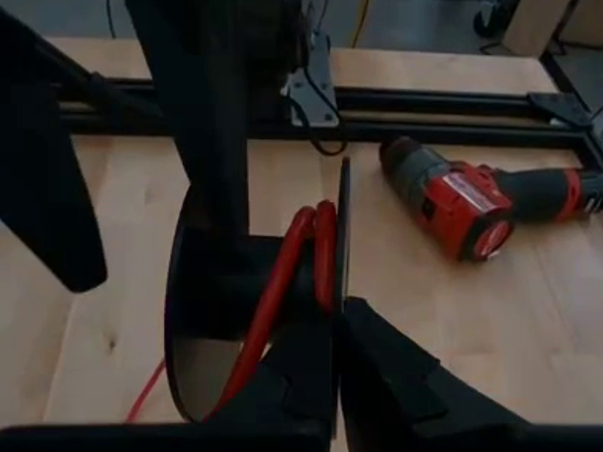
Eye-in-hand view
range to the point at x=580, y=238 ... 19.4 inches
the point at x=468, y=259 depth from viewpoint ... 17.5 inches
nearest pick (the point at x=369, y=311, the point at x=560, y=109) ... the point at x=369, y=311
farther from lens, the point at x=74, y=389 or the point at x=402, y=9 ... the point at x=402, y=9
